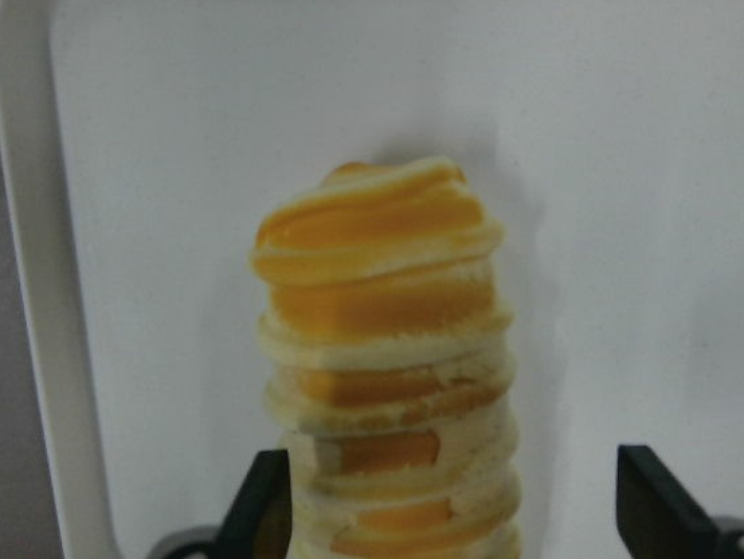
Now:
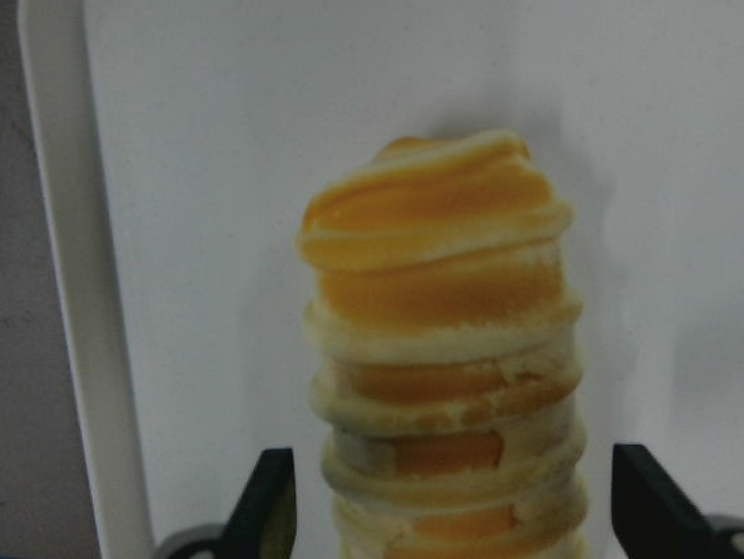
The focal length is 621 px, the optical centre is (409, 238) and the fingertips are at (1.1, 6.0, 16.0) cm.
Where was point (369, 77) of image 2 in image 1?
[320, 105]
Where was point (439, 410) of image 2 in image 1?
[380, 412]
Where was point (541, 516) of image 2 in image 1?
[476, 508]
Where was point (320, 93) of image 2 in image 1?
[274, 119]
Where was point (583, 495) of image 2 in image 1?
[517, 488]
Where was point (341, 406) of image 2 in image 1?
[291, 409]
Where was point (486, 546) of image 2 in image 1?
[425, 536]
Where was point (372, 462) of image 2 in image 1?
[320, 461]
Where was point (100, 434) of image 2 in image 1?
[63, 438]
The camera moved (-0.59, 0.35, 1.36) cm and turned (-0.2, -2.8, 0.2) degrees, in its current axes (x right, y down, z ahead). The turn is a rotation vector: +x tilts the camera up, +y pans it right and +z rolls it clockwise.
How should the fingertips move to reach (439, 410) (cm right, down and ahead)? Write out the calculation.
Same point in image 1: (380, 412)
Lens distortion: small
Without the rotation = (380, 412) rotated by (0.2, 2.8, -0.2) degrees = (411, 410)
Disparity in x = 411 - 439 = -28 px
Pixels from centre = 411 - 409 = 2 px
Depth = (focal length * move right - pixels from centre * move ahead) / disparity = (621 * (-0.59) - 2 * 1.36) / (-28) = (-366.39 - 2.72) / (-28) = -369.11 / (-28) = 13.2 cm
Right of the camera = (x - centre x) * depth / focal length = (439 - 409) * 13.2 / 621 = 0.6 cm
Down from the camera = (y - centre y) * depth / focal length = (410 - 238) * 13.2 / 621 = 3.7 cm
From the fingertips = (right, down, depth) - fingertips = (0.6, 3.7, 13.2) - (1.1, 6.0, 16.0) = (-0.5, -2.3, -2.8) cm
If I closed now, would that point be between the fingertips? no
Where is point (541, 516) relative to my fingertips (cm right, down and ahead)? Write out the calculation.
Same point in image 1: (476, 508)
Lens distortion: small
Without the rotation = (476, 508) rotated by (0.2, 2.8, -0.2) degrees = (508, 507)
Disparity in x = 508 - 541 = -33 px
Pixels from centre = 508 - 409 = 99 px
Depth = (focal length * move right - pixels from centre * move ahead) / disparity = (621 * (-0.59) - 99 * 1.36) / (-33) = (-366.39 - 134.64) / (-33) = -501.03 / (-33) = 15.2 cm
Right of the camera = (x - centre x) * depth / focal length = (541 - 409) * 15.2 / 621 = 3.2 cm
Down from the camera = (y - centre y) * depth / focal length = (516 - 238) * 15.2 / 621 = 6.8 cm
From the fingertips = (right, down, depth) - fingertips = (3.2, 6.8, 15.2) - (1.1, 6.0, 16.0) = (2.1, 0.8, -0.8) cm
If I closed now, would that point be between the fingertips? maybe
